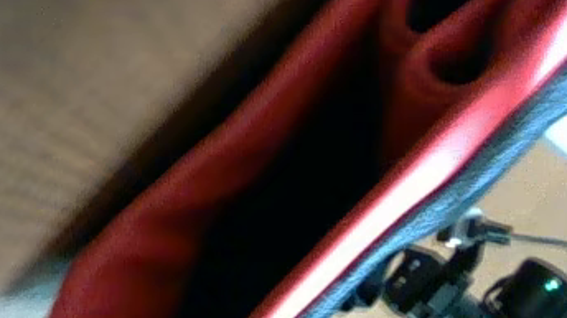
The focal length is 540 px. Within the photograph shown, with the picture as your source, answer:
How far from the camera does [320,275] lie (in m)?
0.071

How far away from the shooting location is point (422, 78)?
8.6cm

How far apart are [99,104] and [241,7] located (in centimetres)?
2.5

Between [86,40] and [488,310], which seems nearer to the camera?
[86,40]

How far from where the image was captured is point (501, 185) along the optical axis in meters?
1.125

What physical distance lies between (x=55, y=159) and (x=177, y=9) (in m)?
0.025

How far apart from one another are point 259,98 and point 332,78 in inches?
0.60

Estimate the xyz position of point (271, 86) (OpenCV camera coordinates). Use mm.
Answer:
(-2, -12, 88)

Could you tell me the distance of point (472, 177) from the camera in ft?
0.271

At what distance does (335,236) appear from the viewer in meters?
0.071

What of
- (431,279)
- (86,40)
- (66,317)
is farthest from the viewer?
(431,279)

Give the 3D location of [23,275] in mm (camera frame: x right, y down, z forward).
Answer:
(-42, 19, 83)

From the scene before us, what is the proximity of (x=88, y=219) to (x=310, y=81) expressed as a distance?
4.4 centimetres

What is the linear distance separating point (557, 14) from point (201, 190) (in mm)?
58

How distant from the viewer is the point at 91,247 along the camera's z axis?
0.081 meters

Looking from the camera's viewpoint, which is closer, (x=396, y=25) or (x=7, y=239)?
(x=7, y=239)

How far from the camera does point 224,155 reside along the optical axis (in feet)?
0.291

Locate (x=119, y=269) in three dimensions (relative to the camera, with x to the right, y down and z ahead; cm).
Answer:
(-2.6, 1.8, 8.4)

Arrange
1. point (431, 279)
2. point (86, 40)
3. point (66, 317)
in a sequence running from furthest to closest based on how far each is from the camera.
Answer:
point (431, 279), point (66, 317), point (86, 40)

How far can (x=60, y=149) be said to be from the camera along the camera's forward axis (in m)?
0.067

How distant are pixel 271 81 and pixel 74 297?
0.046 m

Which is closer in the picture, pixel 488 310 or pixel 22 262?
pixel 22 262

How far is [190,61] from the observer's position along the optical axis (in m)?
0.078
